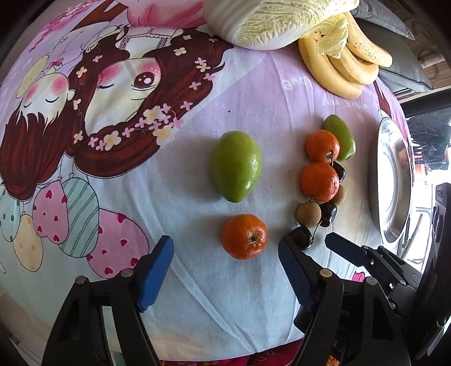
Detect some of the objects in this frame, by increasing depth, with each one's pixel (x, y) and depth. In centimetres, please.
- green mango: [236, 164]; 11.9 cm
- green mango: [333, 124]; 15.9 cm

